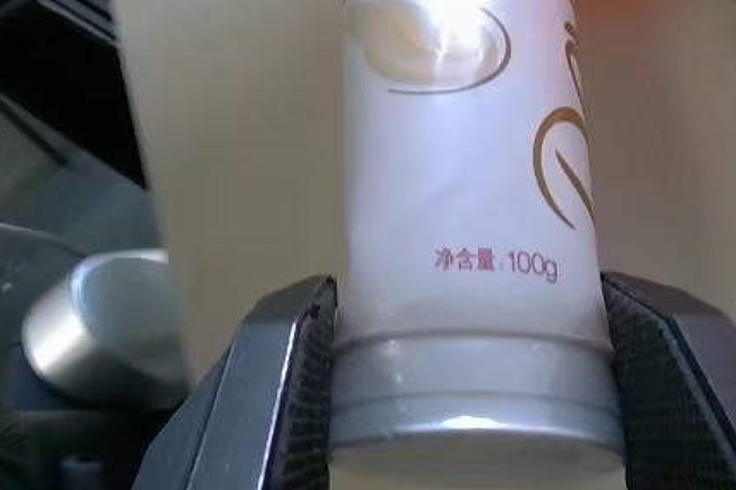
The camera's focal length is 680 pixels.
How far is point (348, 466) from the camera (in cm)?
8.8
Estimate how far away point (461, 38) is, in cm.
10.3
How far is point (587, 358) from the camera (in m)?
0.084
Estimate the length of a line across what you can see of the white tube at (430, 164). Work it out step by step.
Physical span ≈ 3.6 cm
Edges: (346, 164), (587, 164)
Span in pixels = 587 − 346 = 241 px
